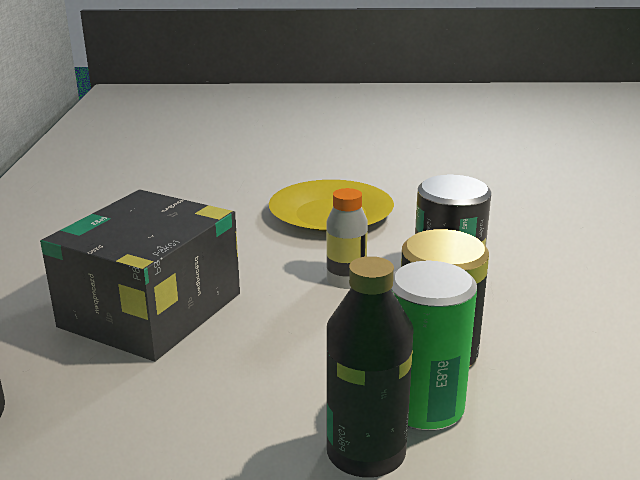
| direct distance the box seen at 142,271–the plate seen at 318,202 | 39.1 cm. |
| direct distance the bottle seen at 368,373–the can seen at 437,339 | 7.1 cm. |
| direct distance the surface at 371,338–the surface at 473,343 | 18.5 cm. |
